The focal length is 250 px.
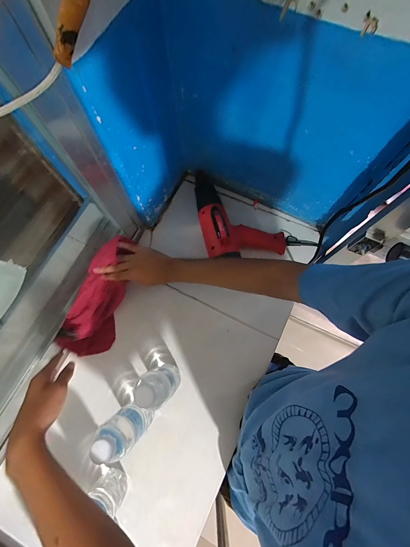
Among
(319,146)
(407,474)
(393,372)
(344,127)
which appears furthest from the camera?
(319,146)

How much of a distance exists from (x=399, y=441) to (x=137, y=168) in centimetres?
51.7

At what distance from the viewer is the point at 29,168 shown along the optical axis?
1.899 feet

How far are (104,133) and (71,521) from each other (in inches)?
19.35

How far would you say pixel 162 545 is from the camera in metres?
0.454

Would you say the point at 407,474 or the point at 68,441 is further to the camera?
the point at 68,441

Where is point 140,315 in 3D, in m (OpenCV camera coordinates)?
(-0.149, 0.097, 0.572)

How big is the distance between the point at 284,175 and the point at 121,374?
1.856 ft

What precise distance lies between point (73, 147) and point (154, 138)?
0.650 ft

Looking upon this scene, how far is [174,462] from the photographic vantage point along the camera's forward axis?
49.6 centimetres

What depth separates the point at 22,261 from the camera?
69.0cm

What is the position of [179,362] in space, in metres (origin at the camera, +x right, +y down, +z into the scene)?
(-0.055, 0.197, 0.548)

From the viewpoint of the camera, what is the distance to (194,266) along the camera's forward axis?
0.497 metres

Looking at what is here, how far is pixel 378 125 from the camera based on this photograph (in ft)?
1.238

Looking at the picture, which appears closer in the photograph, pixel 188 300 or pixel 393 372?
pixel 393 372

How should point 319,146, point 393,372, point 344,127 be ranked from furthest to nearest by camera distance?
point 319,146
point 344,127
point 393,372

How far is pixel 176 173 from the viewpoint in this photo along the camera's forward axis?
0.647m

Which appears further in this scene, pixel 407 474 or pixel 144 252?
pixel 144 252

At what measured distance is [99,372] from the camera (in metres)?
0.552

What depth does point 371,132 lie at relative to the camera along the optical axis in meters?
0.391

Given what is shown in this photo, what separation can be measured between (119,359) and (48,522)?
0.996 feet

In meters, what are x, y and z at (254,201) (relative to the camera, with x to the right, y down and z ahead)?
(0.130, -0.188, 0.650)

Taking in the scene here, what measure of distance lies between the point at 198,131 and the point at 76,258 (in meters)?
0.419
